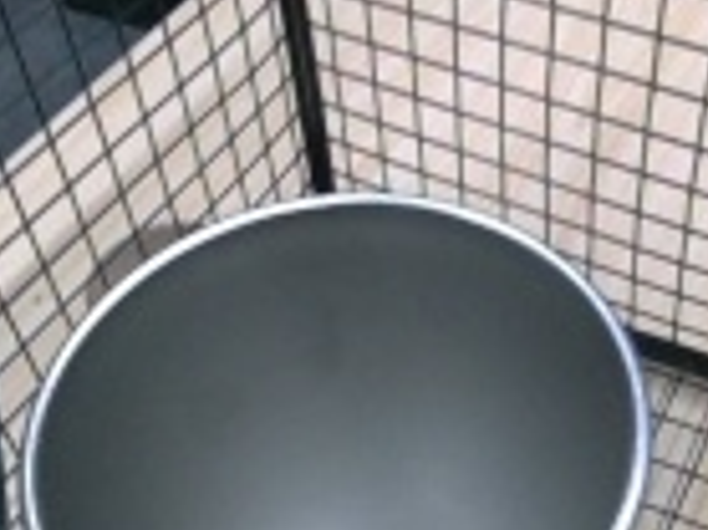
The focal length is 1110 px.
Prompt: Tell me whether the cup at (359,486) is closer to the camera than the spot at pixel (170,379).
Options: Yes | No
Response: No

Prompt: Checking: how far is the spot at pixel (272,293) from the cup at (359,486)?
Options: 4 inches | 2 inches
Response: 2 inches

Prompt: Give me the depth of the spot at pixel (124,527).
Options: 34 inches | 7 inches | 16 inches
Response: 7 inches

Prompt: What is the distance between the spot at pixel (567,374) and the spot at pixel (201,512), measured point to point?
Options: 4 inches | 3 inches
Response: 3 inches

